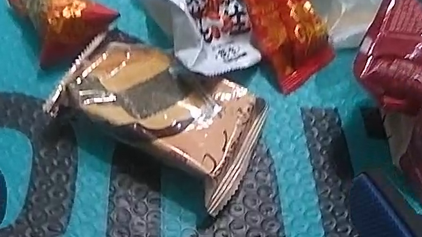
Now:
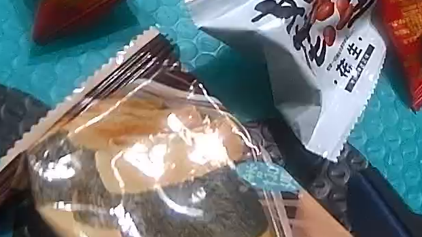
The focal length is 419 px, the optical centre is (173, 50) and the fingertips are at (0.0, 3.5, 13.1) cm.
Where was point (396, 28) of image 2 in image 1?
[265, 43]
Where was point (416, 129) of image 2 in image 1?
[287, 105]
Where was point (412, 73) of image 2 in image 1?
[279, 69]
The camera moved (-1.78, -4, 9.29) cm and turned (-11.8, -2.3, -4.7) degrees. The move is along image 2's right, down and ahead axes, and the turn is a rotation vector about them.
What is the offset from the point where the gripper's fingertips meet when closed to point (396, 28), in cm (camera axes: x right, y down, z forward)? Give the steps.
Match in image 1: (265, 43)
Lens distortion: too large to triangulate
Depth by eye ≈ 13.9 cm
Right of the camera ≈ 8.2 cm
Down from the camera ≈ -0.8 cm
From the fingertips = (right, down, depth) - fingertips = (8.2, -0.8, 13.9) - (0.0, 3.5, 13.1) = (8.2, -4.3, 0.8) cm
Is that point where the fingertips would close? no
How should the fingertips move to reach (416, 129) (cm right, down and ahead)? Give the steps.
Match in image 1: (287, 105)
Lens distortion: too large to triangulate
Depth by eye ≈ 13.5 cm
Right of the camera ≈ 9.0 cm
Down from the camera ≈ 3.0 cm
From the fingertips = (right, down, depth) - fingertips = (9.0, 3.0, 13.5) - (0.0, 3.5, 13.1) = (9.0, -0.5, 0.4) cm
Is that point where the fingertips would close? no
